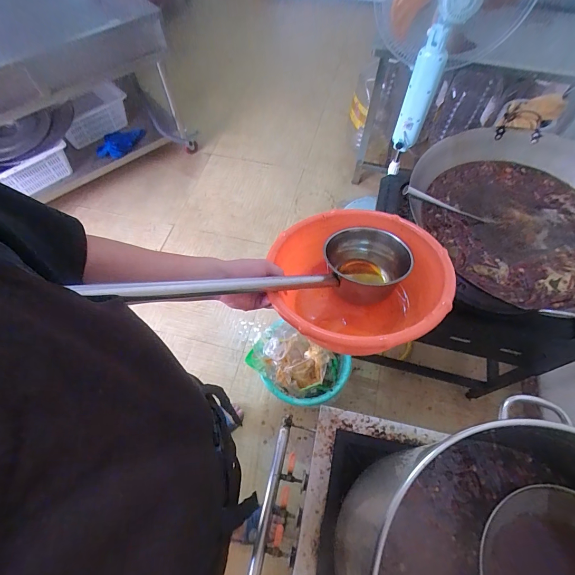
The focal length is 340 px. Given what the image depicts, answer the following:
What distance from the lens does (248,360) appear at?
1.10 m

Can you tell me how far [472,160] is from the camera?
0.79 metres

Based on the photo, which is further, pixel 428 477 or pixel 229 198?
pixel 229 198

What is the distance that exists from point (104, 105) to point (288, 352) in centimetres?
104.5

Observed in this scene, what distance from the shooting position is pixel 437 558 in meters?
0.57

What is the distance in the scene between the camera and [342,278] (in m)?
0.57

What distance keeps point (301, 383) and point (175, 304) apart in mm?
700

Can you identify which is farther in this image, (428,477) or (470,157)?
(470,157)

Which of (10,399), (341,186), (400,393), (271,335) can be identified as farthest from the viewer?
(341,186)

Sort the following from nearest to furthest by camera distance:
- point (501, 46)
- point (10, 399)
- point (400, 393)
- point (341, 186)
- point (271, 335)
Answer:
point (10, 399) → point (501, 46) → point (271, 335) → point (400, 393) → point (341, 186)

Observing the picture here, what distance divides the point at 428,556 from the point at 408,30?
1065 mm

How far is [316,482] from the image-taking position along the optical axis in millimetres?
891

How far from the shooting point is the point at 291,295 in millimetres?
629

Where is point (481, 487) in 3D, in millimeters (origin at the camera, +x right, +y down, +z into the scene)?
(349, 361, 607)

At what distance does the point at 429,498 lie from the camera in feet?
1.99

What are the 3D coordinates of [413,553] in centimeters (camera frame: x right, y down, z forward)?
(21.5, 45.3, 57.5)

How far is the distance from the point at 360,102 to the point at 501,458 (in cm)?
98.9

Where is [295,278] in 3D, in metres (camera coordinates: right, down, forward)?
(0.012, -0.014, 0.538)

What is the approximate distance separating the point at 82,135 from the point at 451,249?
1.40 meters

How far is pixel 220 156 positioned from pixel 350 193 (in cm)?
58.7

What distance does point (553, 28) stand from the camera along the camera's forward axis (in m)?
0.75

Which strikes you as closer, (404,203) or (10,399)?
(10,399)

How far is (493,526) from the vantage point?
0.57m
